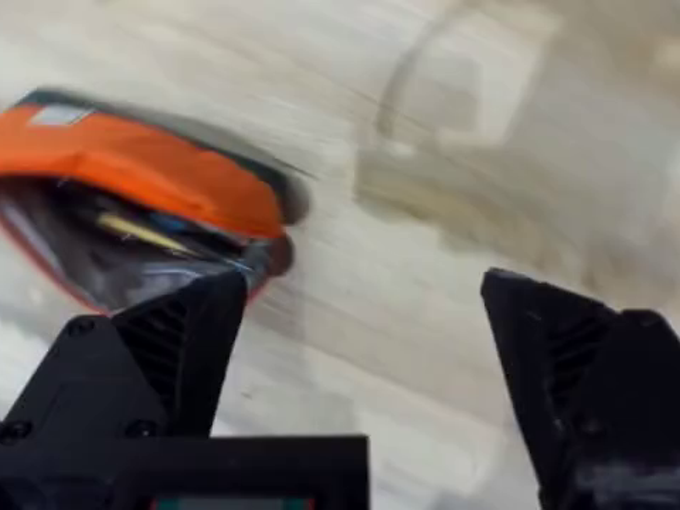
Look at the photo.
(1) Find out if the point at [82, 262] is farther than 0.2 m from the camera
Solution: Yes
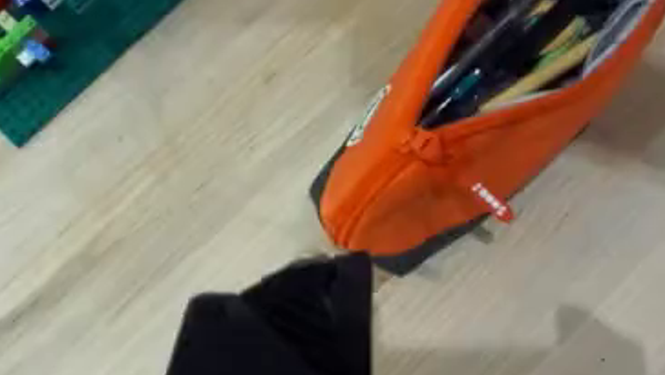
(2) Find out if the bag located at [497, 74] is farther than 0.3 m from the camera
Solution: Yes
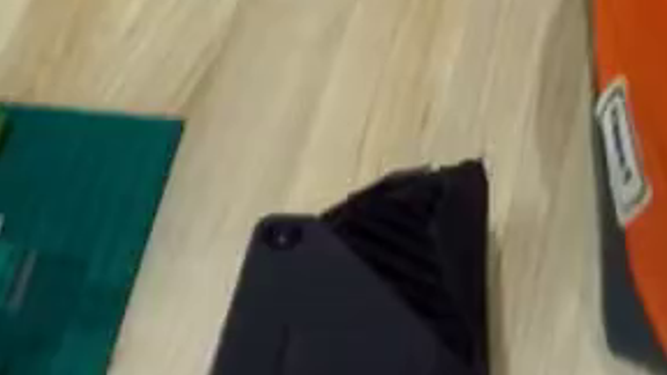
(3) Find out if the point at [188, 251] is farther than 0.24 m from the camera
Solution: Yes
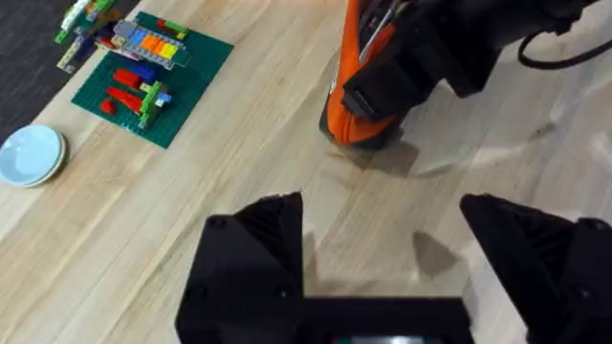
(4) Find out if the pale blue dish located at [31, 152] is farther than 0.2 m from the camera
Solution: Yes
